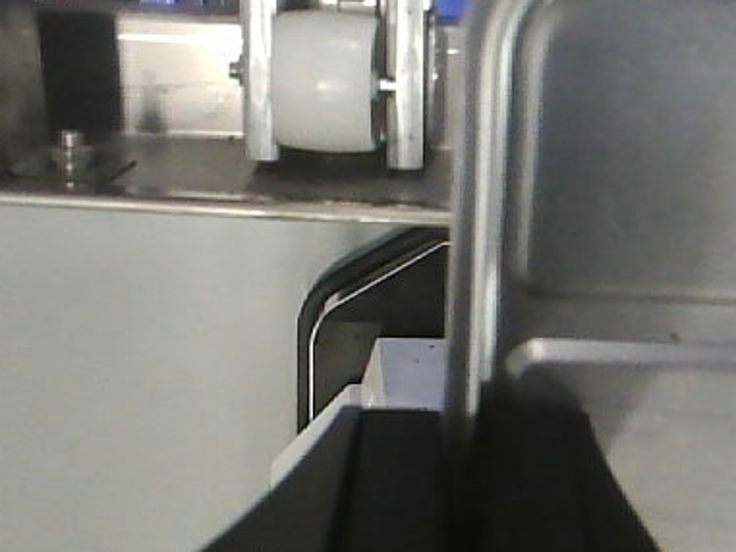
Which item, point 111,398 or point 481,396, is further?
point 111,398

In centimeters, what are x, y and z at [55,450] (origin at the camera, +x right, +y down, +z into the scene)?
(-28.3, 15.9, 90.4)

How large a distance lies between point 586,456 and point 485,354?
0.021 meters

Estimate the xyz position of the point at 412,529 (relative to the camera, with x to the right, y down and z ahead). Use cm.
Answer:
(0.4, 2.4, 9.1)

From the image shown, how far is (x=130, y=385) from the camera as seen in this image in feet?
2.940

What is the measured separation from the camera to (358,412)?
0.118m

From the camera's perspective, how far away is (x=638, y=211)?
11.8 cm

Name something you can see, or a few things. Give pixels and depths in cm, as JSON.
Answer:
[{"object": "screw", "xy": [72, 145], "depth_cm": 24.3}]

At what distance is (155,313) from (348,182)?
0.777 metres

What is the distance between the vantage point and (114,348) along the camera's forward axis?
2.929 feet

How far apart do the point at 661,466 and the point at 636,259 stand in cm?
3.1

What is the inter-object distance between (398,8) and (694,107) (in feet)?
0.372

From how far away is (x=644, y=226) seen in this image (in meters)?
0.119

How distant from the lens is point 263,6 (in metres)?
0.212

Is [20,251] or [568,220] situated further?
[20,251]

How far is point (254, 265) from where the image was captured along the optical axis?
1.013 m

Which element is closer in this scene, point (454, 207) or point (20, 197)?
point (454, 207)

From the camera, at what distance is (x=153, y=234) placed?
0.959m
